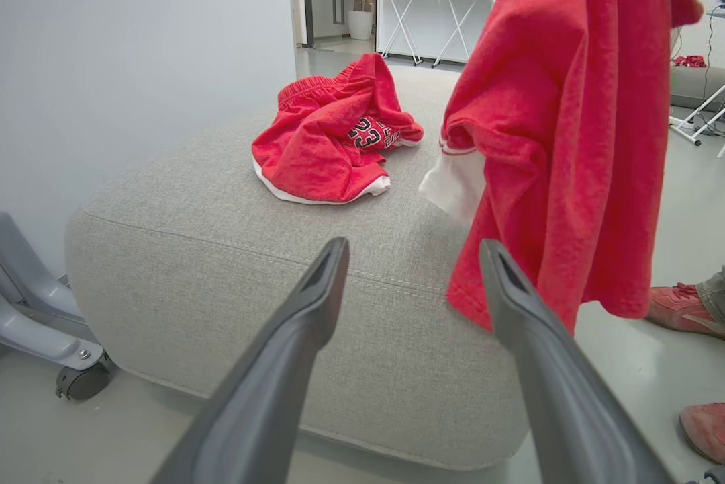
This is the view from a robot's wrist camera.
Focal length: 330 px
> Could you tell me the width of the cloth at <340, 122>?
17.4cm
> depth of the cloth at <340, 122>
32.9cm
